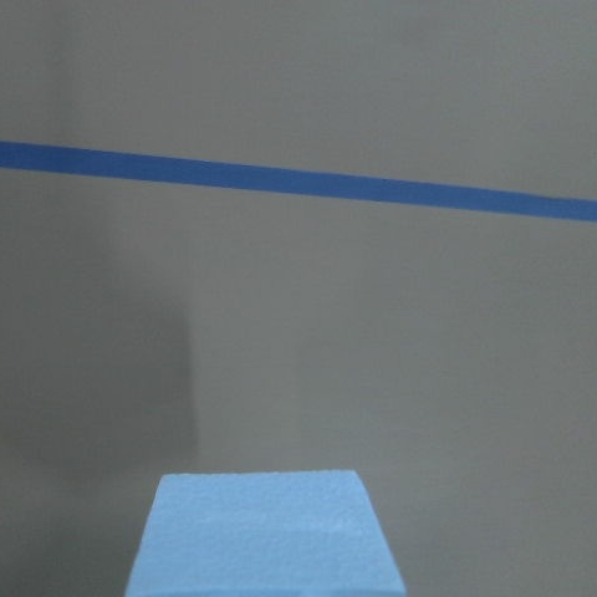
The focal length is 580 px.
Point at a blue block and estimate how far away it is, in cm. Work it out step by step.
Position in the image: (253, 534)
Edge pixels: (143, 534), (382, 534)
Size in the image = 382 - 143 = 239 px
Real size ≈ 6.4 cm
Distance from the camera = focal length · real size / size in the image = 580 · 6.4 / 239 = 15.5 cm
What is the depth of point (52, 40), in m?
0.226
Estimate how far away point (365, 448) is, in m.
0.270
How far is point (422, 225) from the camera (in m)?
0.262
